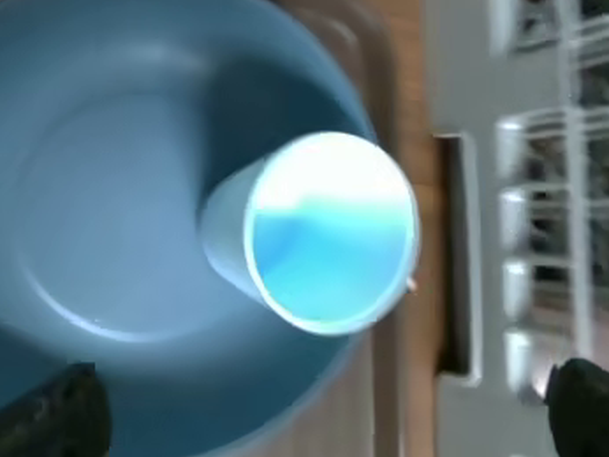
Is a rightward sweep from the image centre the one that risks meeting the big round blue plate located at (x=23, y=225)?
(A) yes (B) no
(B)
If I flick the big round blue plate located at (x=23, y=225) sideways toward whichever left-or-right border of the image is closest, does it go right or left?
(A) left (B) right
(A)
